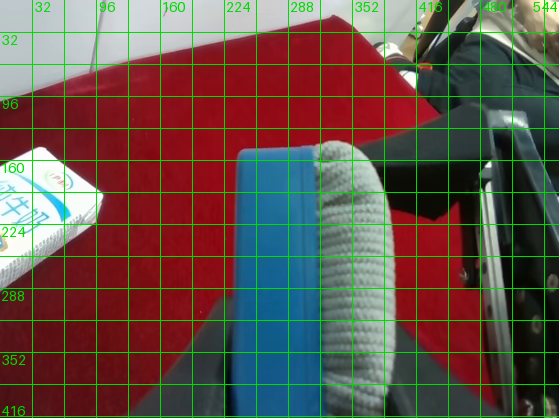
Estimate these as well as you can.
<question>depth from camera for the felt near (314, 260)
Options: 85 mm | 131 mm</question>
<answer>85 mm</answer>
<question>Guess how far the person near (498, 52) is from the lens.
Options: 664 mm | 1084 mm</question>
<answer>1084 mm</answer>
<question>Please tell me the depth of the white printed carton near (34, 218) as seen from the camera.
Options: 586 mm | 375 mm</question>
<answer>375 mm</answer>
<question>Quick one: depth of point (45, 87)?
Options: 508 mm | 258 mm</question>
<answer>508 mm</answer>
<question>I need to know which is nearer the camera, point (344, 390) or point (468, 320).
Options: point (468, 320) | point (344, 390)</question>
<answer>point (344, 390)</answer>
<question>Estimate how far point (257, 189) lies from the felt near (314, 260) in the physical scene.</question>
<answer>16 mm</answer>
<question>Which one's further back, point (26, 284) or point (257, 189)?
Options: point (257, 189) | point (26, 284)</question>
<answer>point (26, 284)</answer>
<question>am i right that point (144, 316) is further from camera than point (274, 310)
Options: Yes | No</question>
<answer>Yes</answer>
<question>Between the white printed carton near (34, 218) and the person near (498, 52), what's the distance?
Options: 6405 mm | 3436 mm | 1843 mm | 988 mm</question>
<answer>988 mm</answer>
